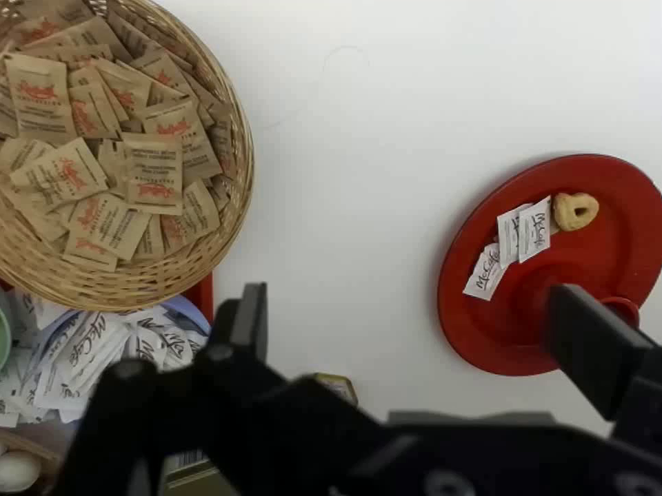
the wicker basket at <238, 207> / the red plate at <632, 207> distance: 411 mm.
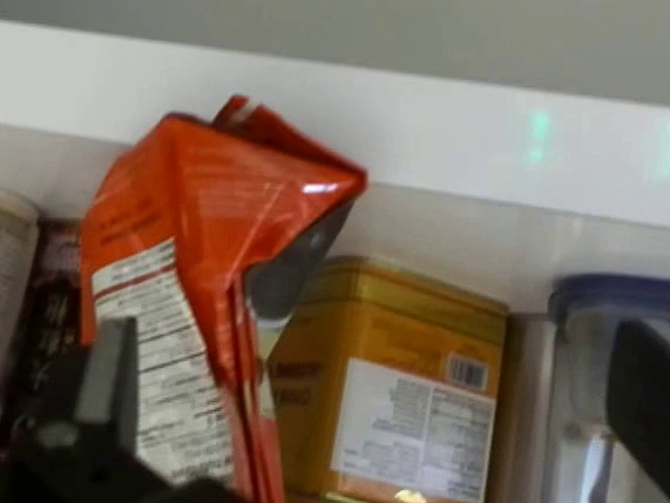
the yellow tin at <406, 395> / point <322, 354> distance: 37 mm.
